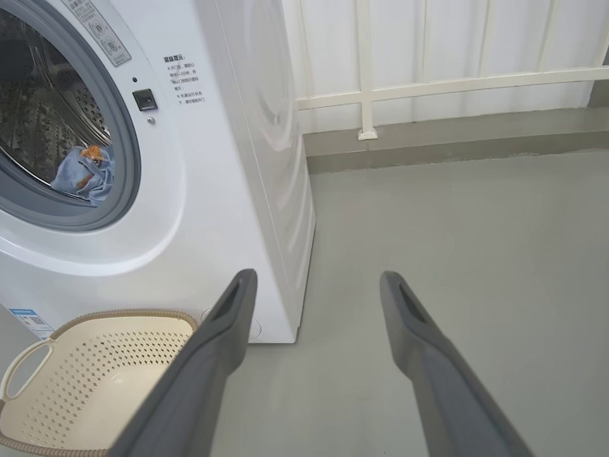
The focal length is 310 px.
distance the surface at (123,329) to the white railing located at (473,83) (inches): 44
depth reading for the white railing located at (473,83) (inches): 37
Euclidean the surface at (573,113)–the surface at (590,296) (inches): 31
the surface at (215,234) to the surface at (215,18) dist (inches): 10
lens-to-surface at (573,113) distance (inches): 39
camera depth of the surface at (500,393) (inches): 17
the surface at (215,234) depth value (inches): 16
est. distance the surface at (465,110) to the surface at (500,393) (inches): 38
